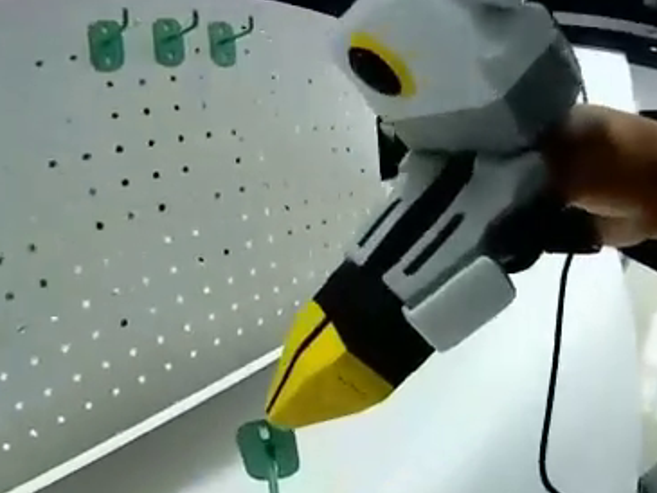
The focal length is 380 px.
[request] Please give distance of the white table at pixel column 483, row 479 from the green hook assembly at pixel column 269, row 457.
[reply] approximately 17.2 cm
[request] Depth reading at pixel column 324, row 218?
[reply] approximately 41.5 cm
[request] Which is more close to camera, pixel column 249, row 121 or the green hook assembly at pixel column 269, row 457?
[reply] the green hook assembly at pixel column 269, row 457
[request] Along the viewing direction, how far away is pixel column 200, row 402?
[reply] approximately 31.1 cm
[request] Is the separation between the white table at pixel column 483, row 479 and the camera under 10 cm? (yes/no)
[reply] no
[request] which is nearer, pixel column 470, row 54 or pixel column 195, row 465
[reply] pixel column 470, row 54
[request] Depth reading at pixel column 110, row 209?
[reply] approximately 23.9 cm
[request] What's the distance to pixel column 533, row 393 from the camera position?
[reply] approximately 29.9 cm
